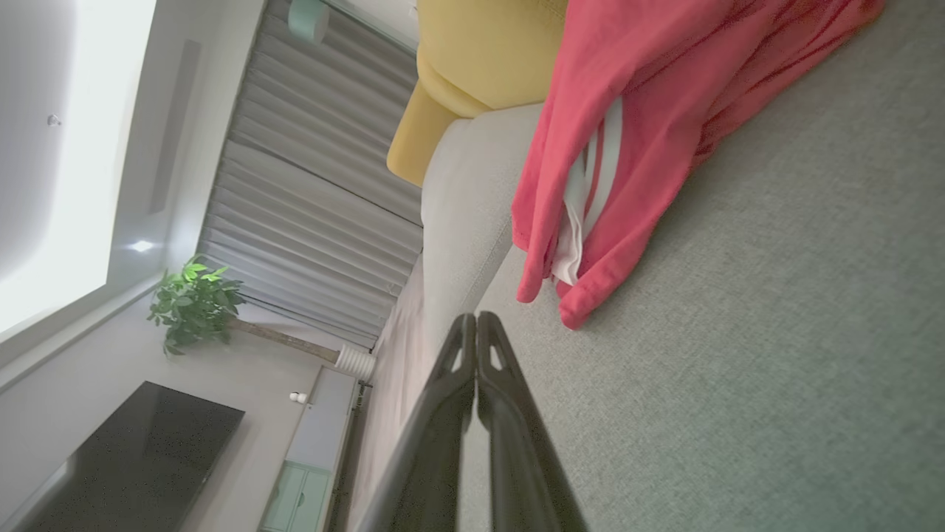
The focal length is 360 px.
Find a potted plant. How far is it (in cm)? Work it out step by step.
Location: (198, 298)
Edges: (176, 355), (208, 273)
Size in pixels = √((208 − 176)² + (355 − 273)²) = 88 px
Physical size ≈ 75.5 cm
Distance from the camera = focal length × physical size / size in pixels = 360 × 75.5 / 88 = 308.9 cm
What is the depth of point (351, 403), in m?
3.03
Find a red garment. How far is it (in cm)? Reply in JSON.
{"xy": [697, 60], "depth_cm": 16.7}
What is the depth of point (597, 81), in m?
0.18
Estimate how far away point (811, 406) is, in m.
0.12
